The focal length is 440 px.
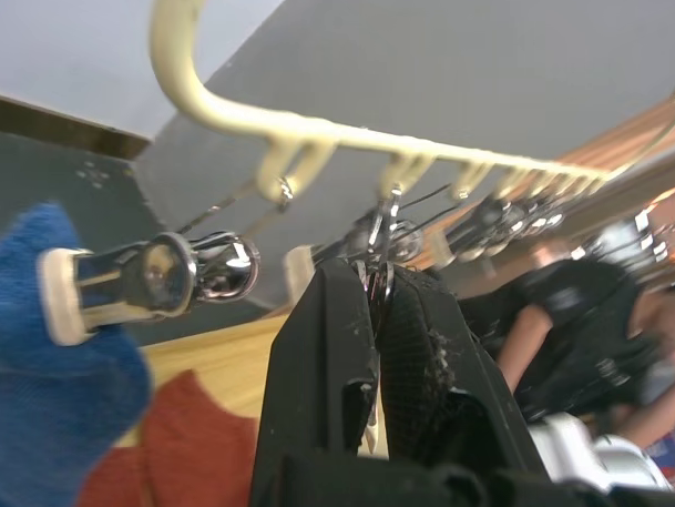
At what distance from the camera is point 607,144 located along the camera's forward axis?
411 mm

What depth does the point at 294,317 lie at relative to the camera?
0.245 feet

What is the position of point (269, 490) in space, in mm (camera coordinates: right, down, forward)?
(-9, 31, 56)

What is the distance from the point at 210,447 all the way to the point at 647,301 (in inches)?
41.79

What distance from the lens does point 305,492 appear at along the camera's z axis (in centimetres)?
4.9

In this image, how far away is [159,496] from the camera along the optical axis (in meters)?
0.254

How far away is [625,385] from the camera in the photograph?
0.970 metres

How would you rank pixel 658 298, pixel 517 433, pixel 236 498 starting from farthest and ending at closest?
pixel 658 298 → pixel 236 498 → pixel 517 433

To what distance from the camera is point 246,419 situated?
0.324m

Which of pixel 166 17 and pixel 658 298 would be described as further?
pixel 658 298

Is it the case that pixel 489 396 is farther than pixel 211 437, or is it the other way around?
pixel 211 437

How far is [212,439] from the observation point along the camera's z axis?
30.0 cm

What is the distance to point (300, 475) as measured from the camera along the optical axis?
0.050 m

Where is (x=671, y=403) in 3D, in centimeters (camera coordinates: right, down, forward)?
(73.2, 32.8, 95.0)

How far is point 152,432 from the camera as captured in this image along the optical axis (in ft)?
0.919

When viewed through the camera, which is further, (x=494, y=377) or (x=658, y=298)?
(x=658, y=298)

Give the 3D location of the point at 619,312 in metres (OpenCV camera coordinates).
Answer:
(0.606, 0.127, 0.933)

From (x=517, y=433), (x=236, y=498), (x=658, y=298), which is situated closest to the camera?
(x=517, y=433)

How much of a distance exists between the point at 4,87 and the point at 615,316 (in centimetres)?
133.8

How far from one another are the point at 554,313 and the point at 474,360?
98.1 cm

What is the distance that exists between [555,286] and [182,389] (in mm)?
867

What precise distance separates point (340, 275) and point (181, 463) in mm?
258

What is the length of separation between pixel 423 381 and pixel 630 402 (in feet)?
3.782
